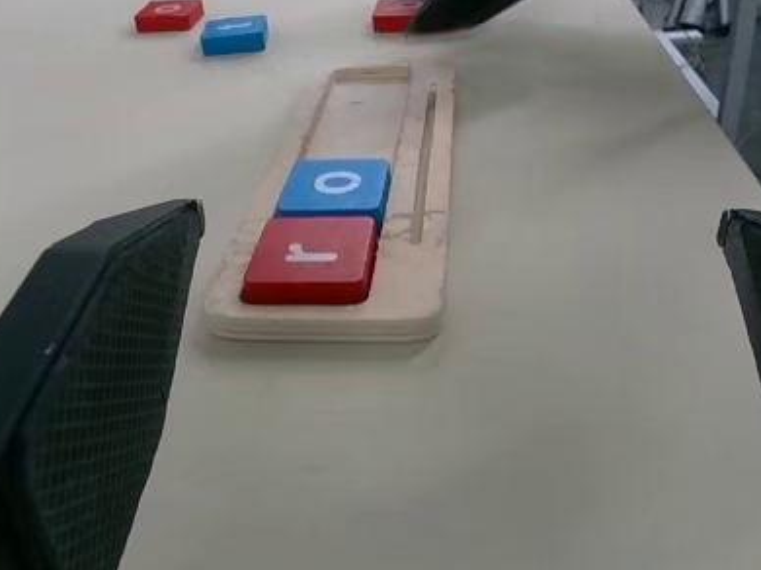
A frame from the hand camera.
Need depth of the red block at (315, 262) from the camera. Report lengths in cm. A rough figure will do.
Around 19 centimeters.

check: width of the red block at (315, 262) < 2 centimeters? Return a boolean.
false

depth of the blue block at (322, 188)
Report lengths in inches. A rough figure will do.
9 inches or so.

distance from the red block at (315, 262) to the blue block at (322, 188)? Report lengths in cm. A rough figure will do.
It's about 4 centimeters.

